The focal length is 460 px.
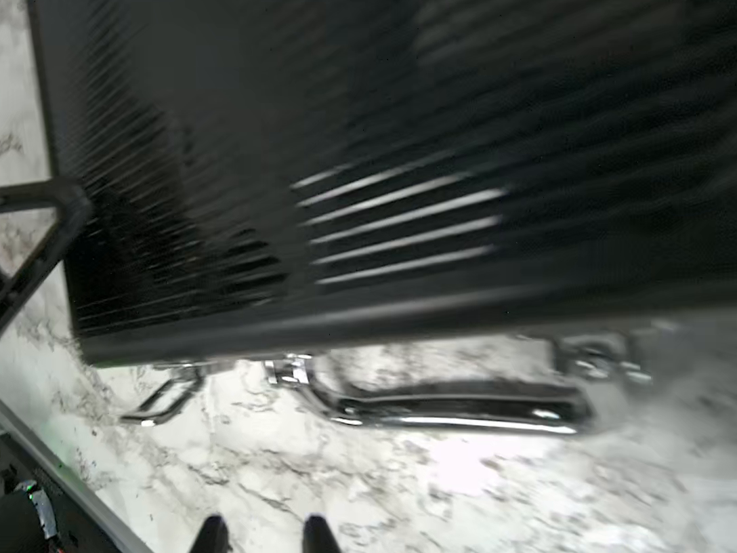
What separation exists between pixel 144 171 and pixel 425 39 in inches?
4.27

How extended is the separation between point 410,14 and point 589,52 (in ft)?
0.127

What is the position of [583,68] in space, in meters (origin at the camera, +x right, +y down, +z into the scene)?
(0.038, -0.036, 0.097)

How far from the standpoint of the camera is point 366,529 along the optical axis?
0.191 meters

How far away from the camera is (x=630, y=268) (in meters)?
0.094

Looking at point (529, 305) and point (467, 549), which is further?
point (467, 549)

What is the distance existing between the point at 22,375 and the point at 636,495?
0.437 m

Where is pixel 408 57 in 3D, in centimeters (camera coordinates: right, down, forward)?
(0.7, -4.7, 11.3)

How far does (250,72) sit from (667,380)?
143mm

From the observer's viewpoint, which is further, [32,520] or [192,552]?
[32,520]

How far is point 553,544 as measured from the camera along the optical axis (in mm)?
159

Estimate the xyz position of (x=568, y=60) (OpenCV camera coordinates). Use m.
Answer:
(0.036, -0.038, 0.098)

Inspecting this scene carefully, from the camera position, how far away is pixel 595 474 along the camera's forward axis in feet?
0.503

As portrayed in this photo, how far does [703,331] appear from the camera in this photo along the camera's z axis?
0.141 metres

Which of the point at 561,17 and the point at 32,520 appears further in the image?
the point at 32,520

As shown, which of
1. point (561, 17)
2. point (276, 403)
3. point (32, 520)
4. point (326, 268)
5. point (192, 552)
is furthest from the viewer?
point (32, 520)

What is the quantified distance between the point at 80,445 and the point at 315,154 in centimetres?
31.3

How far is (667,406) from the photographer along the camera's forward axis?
0.145 metres

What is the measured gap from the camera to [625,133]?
0.095 meters

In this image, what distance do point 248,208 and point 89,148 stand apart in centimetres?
9.5

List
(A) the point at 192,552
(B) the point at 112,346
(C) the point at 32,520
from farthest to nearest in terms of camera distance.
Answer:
(C) the point at 32,520
(B) the point at 112,346
(A) the point at 192,552

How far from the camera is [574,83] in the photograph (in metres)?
0.098

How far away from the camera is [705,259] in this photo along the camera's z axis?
0.296ft
